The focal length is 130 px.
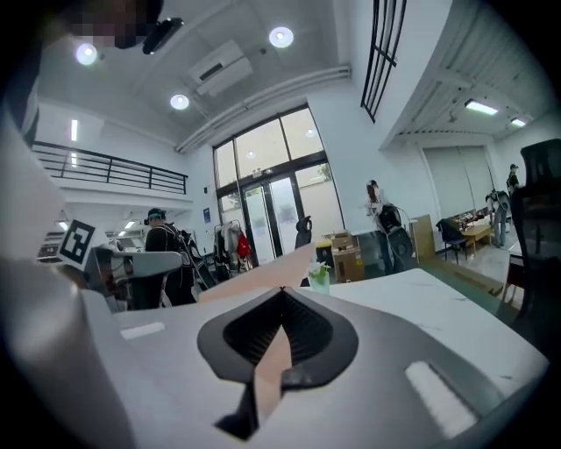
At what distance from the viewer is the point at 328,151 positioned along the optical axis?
8.891ft

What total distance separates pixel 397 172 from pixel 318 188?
1806mm

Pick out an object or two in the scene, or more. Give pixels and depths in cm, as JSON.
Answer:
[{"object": "hall", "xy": [379, 219], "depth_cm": 162.6}]

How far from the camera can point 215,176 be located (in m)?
3.94

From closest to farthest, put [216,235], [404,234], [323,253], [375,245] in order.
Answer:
[404,234]
[375,245]
[323,253]
[216,235]

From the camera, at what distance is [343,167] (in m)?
2.61

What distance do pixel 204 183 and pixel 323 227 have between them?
3.77m

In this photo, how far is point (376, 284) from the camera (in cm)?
44.4

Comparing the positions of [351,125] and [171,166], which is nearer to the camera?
[351,125]

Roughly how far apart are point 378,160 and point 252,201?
3.25m

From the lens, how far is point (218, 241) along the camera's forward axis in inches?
129.78

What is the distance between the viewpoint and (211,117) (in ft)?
10.94

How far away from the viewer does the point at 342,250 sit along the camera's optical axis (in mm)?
2193

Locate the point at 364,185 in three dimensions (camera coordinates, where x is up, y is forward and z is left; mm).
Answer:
(772, 2456, -1702)

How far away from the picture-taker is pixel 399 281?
1.281 ft

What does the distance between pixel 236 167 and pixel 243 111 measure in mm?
1710

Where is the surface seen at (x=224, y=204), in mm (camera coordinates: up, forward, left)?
(544, 3869, 1804)

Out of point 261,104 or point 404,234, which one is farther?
point 261,104
